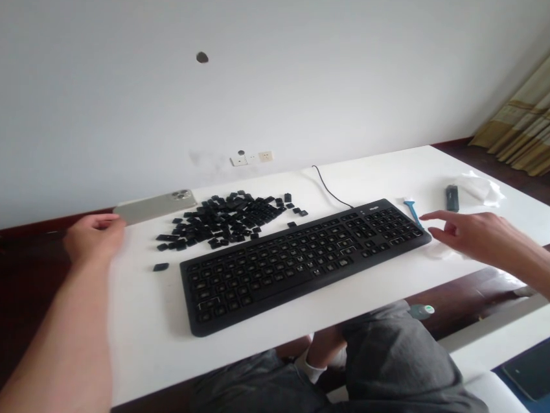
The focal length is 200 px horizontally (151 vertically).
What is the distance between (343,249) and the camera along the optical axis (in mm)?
336

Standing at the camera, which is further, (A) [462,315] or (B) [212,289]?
(A) [462,315]

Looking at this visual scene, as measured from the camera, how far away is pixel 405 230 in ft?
1.127

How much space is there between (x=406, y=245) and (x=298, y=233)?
7.90 inches

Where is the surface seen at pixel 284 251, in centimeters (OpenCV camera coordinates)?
(1.8, 10.5, 34.9)

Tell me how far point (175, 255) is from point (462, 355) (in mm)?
716

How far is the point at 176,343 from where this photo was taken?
0.900 ft

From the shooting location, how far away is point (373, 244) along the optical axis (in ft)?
1.087

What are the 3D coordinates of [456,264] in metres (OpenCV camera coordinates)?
(0.311, 0.132, 0.290)

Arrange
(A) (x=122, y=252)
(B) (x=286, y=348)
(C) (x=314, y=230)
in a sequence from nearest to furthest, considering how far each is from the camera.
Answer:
(C) (x=314, y=230), (A) (x=122, y=252), (B) (x=286, y=348)

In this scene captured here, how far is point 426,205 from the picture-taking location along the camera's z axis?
390 mm

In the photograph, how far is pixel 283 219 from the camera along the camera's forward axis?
1.385ft

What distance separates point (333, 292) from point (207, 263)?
0.214 m

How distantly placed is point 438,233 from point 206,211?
0.451 meters

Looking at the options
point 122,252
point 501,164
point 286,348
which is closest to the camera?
point 122,252

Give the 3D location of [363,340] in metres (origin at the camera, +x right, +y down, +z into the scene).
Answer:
(0.184, 0.371, 0.376)

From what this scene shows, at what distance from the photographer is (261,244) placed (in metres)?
0.367

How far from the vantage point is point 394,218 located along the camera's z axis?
0.366 metres

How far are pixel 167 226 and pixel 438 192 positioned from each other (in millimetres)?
612

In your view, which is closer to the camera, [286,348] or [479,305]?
[286,348]

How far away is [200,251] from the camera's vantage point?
0.393 meters

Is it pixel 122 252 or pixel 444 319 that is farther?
pixel 444 319

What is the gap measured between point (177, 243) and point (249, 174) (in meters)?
1.025
